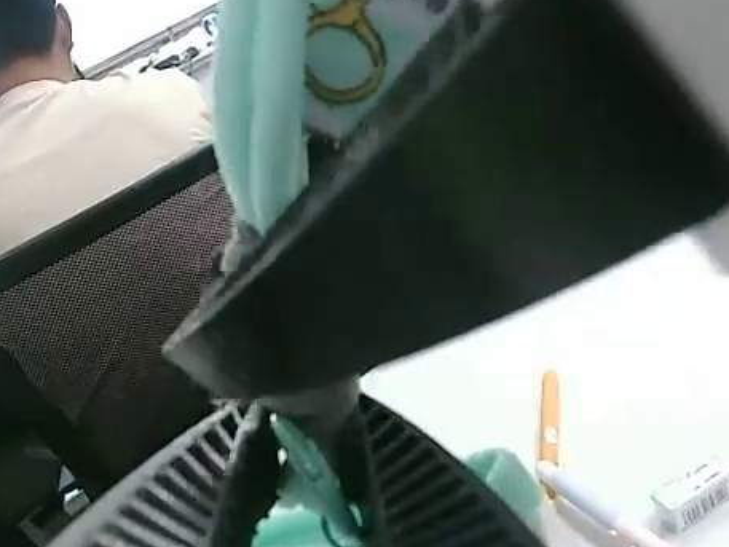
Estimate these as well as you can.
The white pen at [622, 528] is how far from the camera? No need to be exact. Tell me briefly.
Roughly 38 cm from the viewpoint.
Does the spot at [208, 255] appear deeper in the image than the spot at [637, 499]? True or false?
true
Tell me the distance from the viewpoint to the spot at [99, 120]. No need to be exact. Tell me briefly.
It's roughly 92 cm from the lens.
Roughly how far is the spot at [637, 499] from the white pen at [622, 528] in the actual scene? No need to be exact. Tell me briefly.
roughly 3 cm
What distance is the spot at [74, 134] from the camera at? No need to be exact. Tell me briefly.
It's 90 cm away.
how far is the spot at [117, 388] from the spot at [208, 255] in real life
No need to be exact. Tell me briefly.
I'd say 18 cm.
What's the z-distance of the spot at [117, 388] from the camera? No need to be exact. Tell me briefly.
81 cm, roughly.
